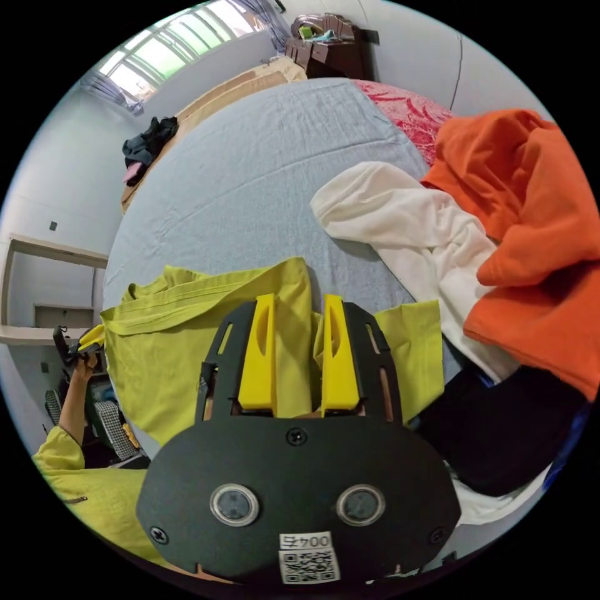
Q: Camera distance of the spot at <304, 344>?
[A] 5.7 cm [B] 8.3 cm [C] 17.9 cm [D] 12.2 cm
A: [C] 17.9 cm
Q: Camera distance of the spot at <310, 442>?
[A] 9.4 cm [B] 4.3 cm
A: [B] 4.3 cm
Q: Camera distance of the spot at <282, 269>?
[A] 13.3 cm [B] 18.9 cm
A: [B] 18.9 cm
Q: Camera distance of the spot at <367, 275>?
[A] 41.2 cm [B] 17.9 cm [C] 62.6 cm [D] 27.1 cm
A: [B] 17.9 cm
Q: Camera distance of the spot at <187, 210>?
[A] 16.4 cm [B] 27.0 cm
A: [B] 27.0 cm
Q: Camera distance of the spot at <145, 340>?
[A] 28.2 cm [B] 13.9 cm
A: [A] 28.2 cm
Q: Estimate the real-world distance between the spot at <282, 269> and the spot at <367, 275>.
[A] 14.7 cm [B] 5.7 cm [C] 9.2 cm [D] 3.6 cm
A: [C] 9.2 cm
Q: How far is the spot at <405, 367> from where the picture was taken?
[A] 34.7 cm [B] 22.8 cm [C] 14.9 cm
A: [C] 14.9 cm
